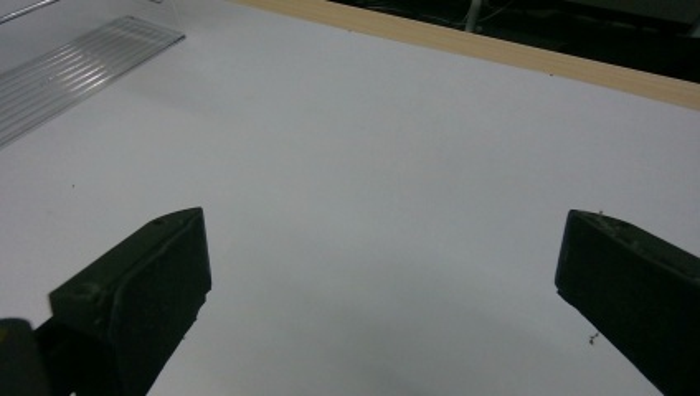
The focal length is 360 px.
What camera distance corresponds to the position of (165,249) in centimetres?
7.0

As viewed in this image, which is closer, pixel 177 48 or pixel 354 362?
pixel 354 362

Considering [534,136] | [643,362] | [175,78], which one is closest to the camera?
[643,362]

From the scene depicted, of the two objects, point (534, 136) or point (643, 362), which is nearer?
point (643, 362)

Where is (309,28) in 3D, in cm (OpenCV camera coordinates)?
(-4.2, -17.9, 37.9)

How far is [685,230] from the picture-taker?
220 mm

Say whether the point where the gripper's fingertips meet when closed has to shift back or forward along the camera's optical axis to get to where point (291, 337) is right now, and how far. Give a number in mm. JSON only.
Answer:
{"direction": "forward", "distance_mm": 68}

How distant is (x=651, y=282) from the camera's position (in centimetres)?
6.6

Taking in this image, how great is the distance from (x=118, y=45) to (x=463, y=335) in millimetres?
406

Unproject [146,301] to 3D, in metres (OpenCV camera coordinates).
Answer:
(-0.036, 0.018, 0.063)

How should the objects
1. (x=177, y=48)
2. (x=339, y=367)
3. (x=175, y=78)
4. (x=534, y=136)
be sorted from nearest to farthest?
1. (x=339, y=367)
2. (x=534, y=136)
3. (x=175, y=78)
4. (x=177, y=48)

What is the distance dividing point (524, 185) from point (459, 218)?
0.183 feet

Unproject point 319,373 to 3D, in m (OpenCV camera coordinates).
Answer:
(-0.014, 0.084, 0.169)

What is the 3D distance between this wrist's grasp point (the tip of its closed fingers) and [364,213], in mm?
116

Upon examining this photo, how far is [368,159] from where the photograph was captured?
258 mm

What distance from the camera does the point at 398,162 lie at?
0.256m

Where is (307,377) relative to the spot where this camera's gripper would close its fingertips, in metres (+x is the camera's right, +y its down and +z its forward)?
(-0.028, 0.078, 0.056)

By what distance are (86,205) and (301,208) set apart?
0.140m

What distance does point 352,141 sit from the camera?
10.62 inches

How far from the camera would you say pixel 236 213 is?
0.228 meters

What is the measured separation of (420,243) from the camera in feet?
0.703

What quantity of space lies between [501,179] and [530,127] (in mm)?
64

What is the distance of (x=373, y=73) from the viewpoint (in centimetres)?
32.6

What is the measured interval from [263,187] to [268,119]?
0.070m

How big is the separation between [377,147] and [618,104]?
20.9 cm

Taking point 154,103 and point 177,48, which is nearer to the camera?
point 154,103

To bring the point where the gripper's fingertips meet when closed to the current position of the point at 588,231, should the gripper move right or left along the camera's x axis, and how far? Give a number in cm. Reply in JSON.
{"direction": "right", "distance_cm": 4.4}
